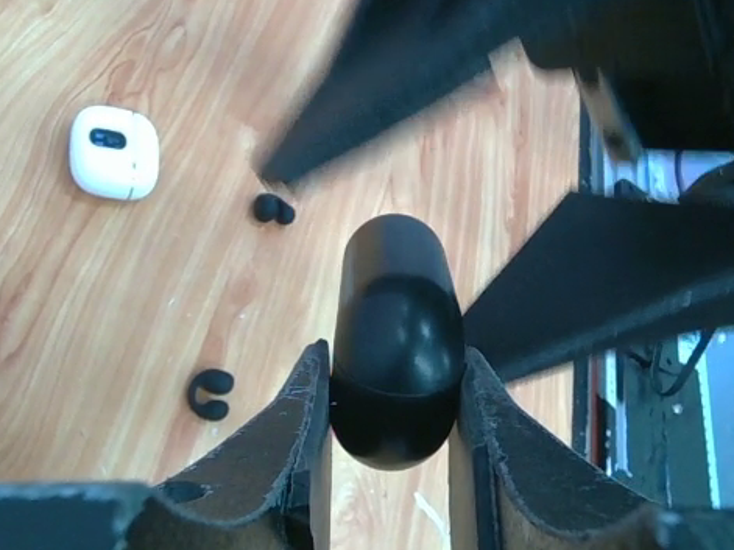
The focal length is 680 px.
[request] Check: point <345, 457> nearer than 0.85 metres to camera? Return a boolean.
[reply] true
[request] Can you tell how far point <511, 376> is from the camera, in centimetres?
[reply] Around 16.0 centimetres.
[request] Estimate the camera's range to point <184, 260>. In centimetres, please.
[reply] 38.8 centimetres, roughly.
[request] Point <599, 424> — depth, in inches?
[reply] Maybe 20.1 inches.
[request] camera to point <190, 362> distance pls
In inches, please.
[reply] The depth is 14.3 inches.
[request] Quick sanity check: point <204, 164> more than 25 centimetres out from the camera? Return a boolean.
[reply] true
